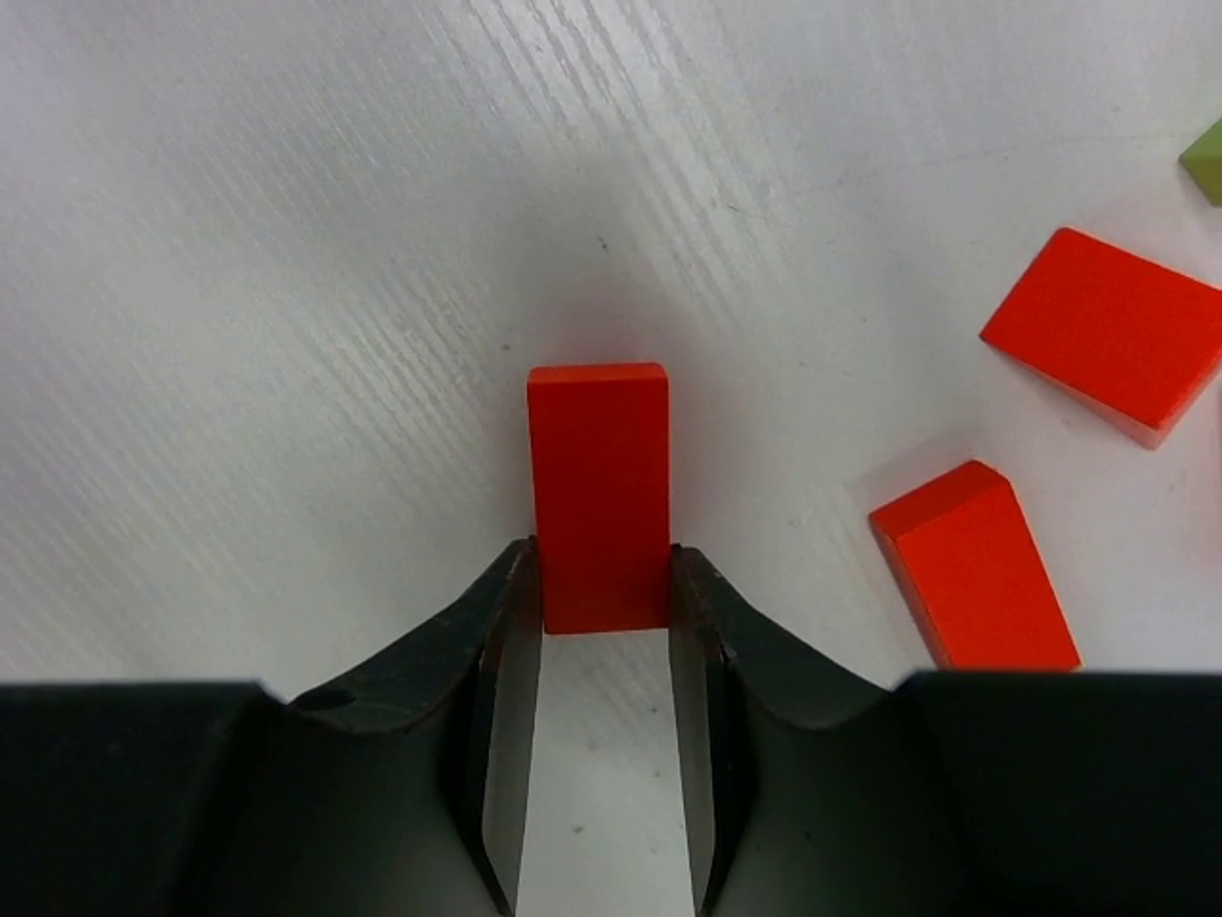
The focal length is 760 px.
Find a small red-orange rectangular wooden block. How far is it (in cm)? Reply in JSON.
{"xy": [957, 543], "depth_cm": 14.7}
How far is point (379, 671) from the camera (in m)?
0.08
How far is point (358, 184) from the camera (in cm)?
13.1
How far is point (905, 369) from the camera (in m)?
0.15
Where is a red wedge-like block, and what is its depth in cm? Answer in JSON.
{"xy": [1114, 325], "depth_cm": 13.5}
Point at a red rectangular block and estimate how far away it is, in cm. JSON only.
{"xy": [600, 419], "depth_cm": 13.2}
